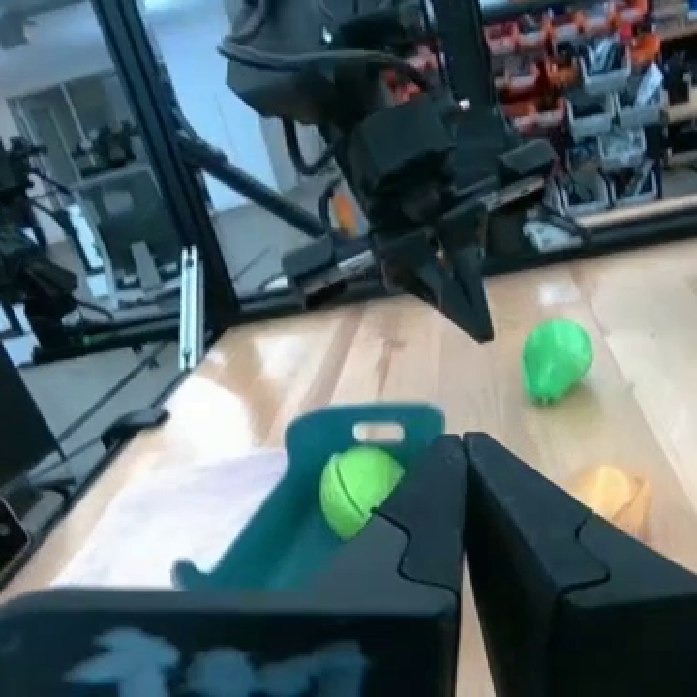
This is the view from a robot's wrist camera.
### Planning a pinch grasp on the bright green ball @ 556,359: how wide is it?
About 50mm, judging by the image.

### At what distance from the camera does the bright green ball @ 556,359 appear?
436mm, roughly.

